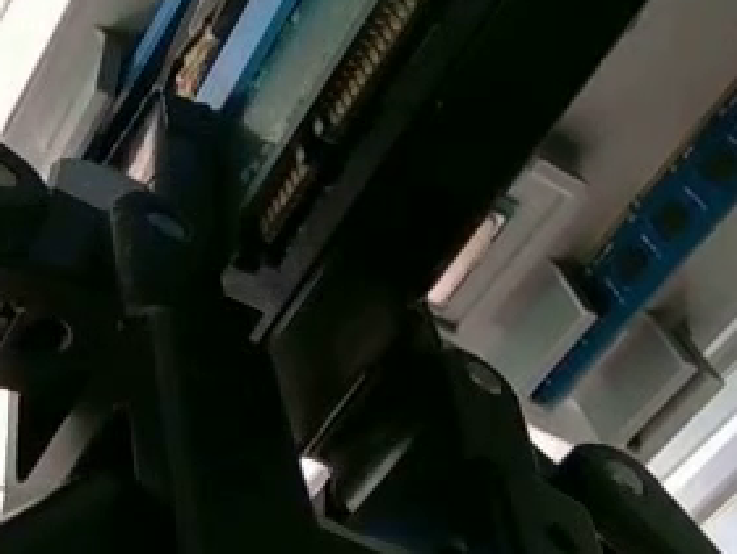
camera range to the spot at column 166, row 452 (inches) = 3.1
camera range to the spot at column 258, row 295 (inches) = 4.6
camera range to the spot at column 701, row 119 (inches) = 11.4
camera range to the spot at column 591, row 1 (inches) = 4.2
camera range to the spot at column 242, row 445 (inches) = 3.4
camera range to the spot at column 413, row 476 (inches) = 4.7
